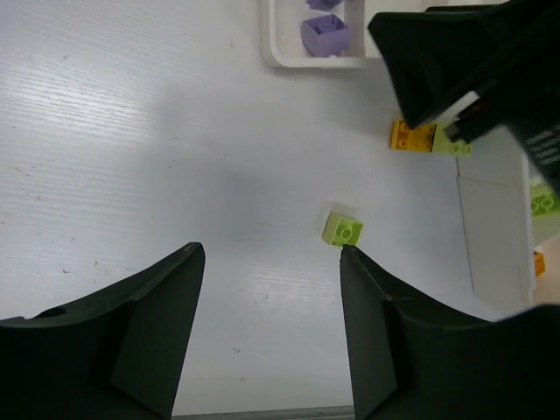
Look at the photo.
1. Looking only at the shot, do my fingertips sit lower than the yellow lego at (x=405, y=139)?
yes
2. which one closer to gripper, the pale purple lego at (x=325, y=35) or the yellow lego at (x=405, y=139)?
the pale purple lego
